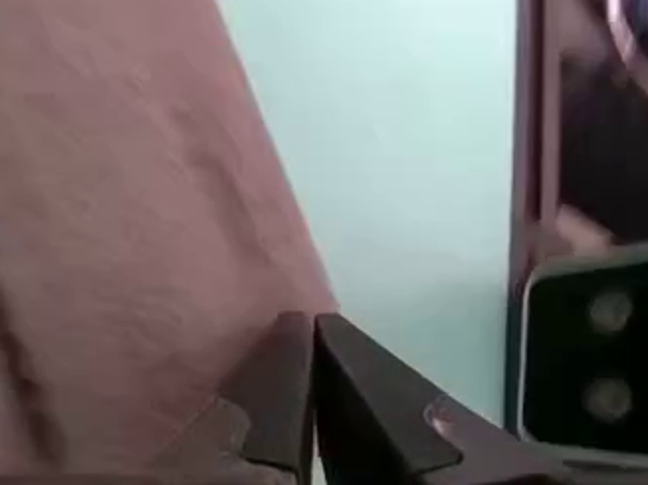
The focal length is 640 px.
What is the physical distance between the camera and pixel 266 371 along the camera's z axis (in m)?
0.08

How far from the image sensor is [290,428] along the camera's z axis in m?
0.07

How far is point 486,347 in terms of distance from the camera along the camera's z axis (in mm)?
175

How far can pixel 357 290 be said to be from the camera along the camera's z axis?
15.7 cm

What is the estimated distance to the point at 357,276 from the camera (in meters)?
0.16

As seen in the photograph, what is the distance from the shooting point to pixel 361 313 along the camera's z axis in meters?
0.16

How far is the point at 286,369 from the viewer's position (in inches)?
3.23
